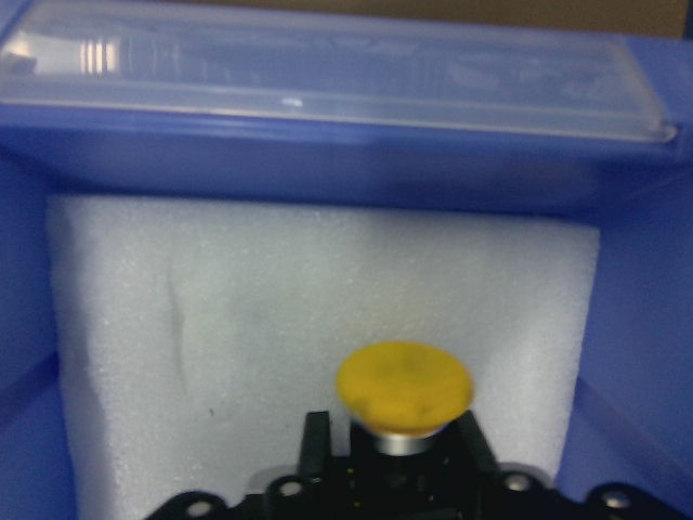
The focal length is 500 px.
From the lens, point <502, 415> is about 0.17 m away.
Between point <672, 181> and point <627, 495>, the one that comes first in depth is point <627, 495>.
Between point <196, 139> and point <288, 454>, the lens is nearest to point <196, 139>.
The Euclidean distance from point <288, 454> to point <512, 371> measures 0.08 m.
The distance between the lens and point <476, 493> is 0.12 m.
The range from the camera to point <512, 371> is 0.17 m.
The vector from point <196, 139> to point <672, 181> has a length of 0.12 m.
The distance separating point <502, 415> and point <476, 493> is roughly 0.06 m.
